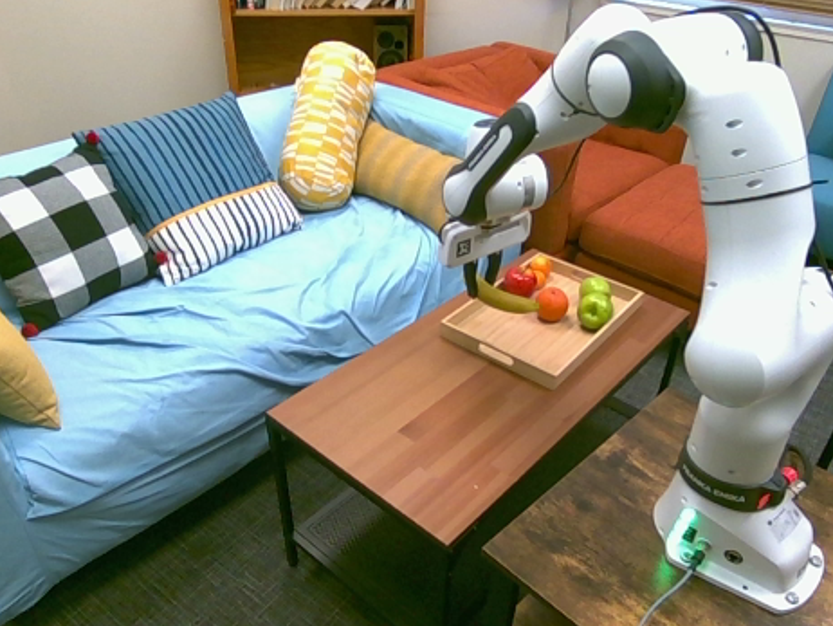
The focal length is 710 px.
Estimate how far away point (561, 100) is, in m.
0.952
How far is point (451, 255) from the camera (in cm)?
129.9
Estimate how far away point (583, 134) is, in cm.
99.4
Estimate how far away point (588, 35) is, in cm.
87.9
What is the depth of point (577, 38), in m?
0.899
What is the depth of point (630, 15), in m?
0.862
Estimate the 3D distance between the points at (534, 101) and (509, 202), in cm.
20.0
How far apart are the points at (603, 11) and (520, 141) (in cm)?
19.8
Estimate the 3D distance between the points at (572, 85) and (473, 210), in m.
0.266
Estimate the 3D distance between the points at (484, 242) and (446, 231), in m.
0.089
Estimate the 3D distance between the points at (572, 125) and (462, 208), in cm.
23.2
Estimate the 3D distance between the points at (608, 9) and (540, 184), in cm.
33.5
